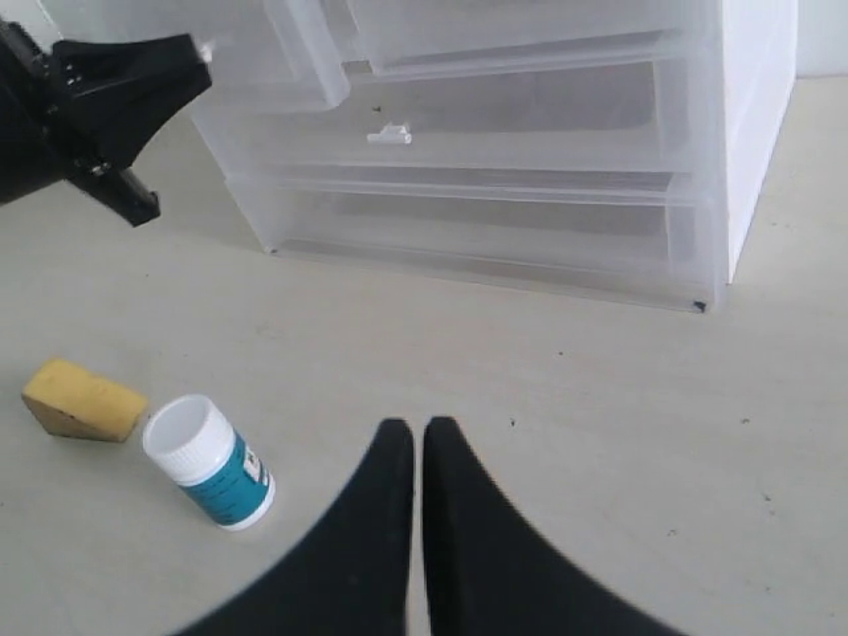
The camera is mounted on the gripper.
| length (the sponge) (centimeters) | 7.2 |
| required jaw opening for the sponge (centimeters) | 4.7 |
| the sponge z-depth (centimeters) | 42.5 |
